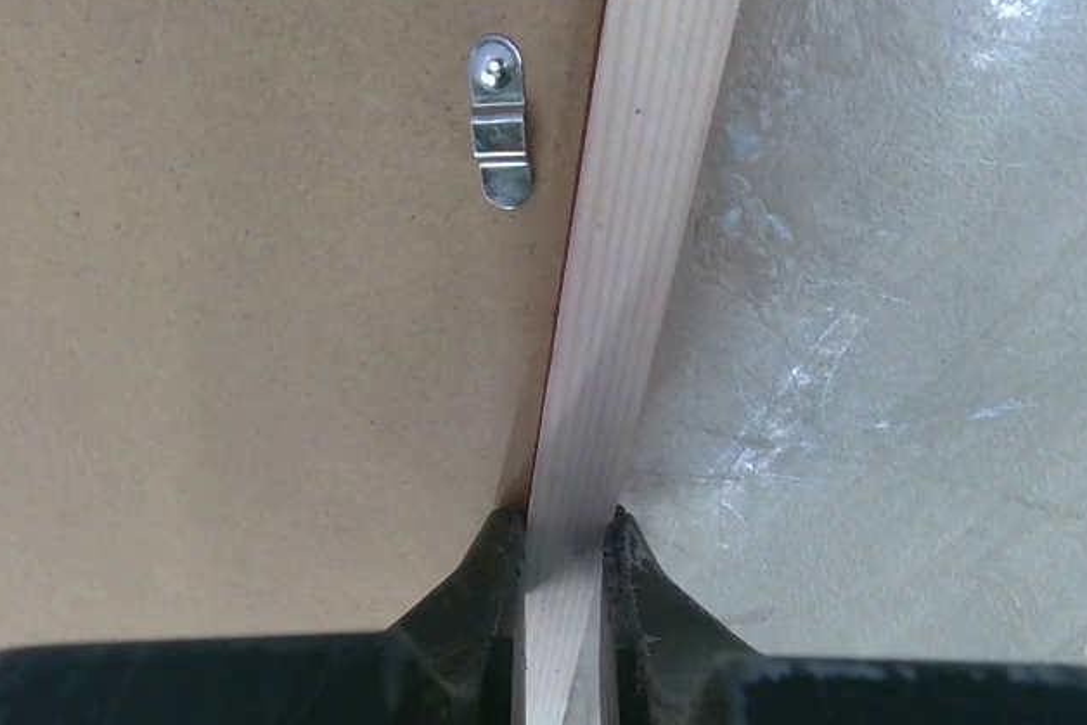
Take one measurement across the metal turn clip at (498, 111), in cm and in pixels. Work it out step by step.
Real size ≈ 2.4 cm
Opposite edges: (492, 35), (506, 209)
Apparent size = sqrt((506 - 492)^2 + (209 - 35)^2) = 175 px
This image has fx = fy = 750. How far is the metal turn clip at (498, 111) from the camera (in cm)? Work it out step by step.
Distance from the camera = focal length * real size / apparent size = 750 * 2.4 / 175 = 10.3 cm
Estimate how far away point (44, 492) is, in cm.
16.0
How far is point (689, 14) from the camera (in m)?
0.099
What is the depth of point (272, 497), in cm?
15.3
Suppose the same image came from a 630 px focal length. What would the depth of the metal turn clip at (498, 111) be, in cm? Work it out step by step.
Distance from the camera = focal length * real size / apparent size = 630 * 2.4 / 175 = 8.6 cm
